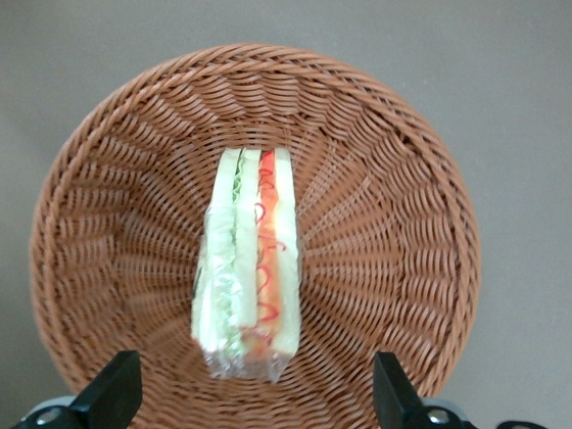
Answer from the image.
Q: does the camera sit more than 500 millimetres from the basket at <389, 236>
A: No.
Q: 100 millimetres: is the sandwich at <248, 261> farther than that from the camera?
A: Yes.
Q: Determine whether pixel <305, 226> is positioned at a distance of less than 570 millimetres from the camera.
A: Yes.
Q: If you measured straight from the basket at <389, 236> to the sandwich at <248, 261> with a ruler, what would you get?
A: ~130 millimetres.
